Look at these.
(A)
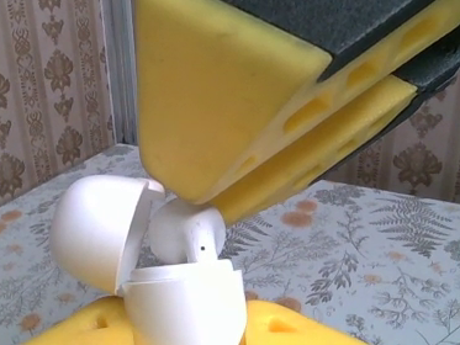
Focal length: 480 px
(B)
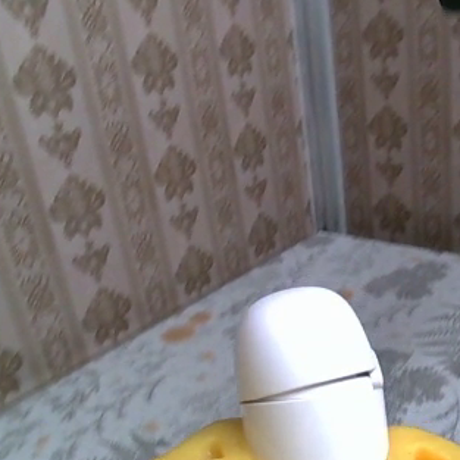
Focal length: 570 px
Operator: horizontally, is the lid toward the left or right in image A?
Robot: left
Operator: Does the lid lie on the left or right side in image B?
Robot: right
